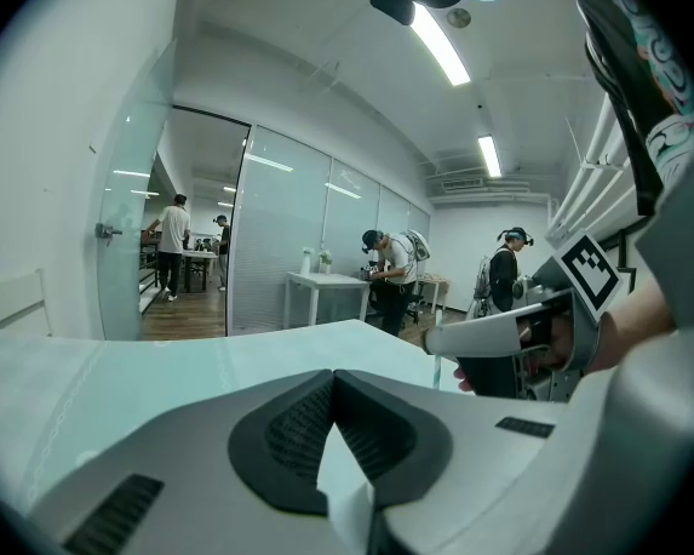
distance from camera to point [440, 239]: 14.1ft
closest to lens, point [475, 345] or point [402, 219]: point [475, 345]
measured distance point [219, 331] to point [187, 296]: 4.9ft
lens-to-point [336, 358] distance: 1.3ft
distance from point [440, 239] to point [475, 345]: 15.8ft
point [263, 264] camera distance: 5.9ft
